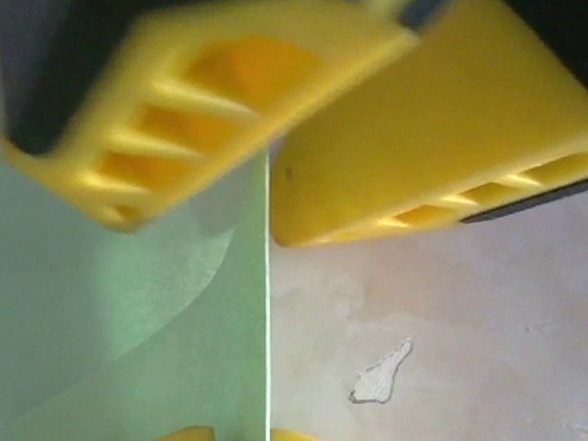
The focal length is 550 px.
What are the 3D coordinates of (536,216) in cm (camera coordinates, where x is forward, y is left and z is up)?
(12.8, -5.4, 0.1)

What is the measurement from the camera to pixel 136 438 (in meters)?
0.103

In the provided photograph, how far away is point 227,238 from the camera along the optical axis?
4.82 inches

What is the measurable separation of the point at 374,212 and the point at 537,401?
5.5cm

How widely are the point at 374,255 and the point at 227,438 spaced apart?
50 mm

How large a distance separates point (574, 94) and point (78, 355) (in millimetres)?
98

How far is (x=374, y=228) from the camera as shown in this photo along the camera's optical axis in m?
0.102

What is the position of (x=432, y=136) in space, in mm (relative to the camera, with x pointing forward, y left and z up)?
(85, -20, 12)

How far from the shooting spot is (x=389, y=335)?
0.115 m

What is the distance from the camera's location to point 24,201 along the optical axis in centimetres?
12.4

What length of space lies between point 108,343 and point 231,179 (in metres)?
0.047

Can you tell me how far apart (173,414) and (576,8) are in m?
0.093

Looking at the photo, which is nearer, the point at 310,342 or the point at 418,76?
the point at 418,76

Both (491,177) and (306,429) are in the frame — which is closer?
(491,177)

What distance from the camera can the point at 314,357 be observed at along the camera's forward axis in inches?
4.42

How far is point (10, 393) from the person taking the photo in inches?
4.14

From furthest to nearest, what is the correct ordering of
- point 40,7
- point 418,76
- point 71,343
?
point 71,343 → point 418,76 → point 40,7

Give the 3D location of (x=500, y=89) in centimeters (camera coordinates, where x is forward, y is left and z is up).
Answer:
(7.8, -2.8, 1.8)

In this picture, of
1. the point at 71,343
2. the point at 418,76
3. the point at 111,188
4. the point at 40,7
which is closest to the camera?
the point at 40,7

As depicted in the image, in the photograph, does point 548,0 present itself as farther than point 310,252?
No

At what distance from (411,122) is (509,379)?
5.9 centimetres

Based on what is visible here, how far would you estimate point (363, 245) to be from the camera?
0.123 metres

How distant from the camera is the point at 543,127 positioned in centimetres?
7.3
